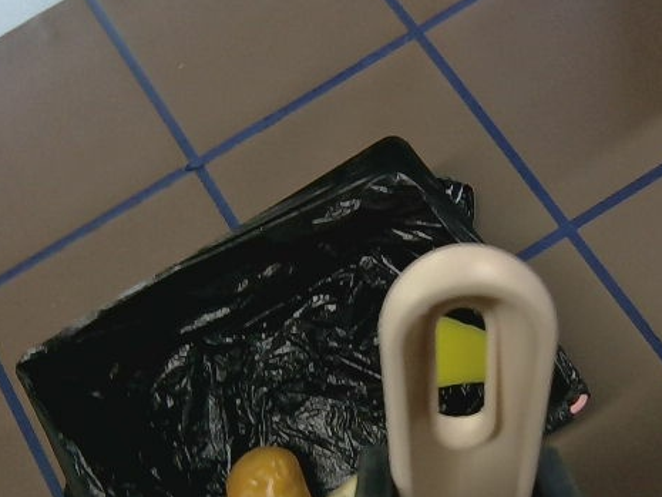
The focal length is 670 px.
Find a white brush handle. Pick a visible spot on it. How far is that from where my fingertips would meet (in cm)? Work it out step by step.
Where the fingertips would meet: pixel (461, 479), depth ≈ 15.9 cm
White brush handle: pixel (461, 469), depth ≈ 14.5 cm
Ahead = object depth - fingertip depth = 14.5 - 15.9 = -1.4 cm
Right of the fingertips ≈ -0.1 cm
Down from the fingertips ≈ -0.6 cm
Distance = √(ahead² + right² + down²) = √((-1.4)² + (-0.1)² + (-0.6)²) = 1.5 cm
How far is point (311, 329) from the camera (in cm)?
54.1
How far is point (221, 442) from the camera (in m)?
0.53
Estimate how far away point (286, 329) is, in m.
0.54
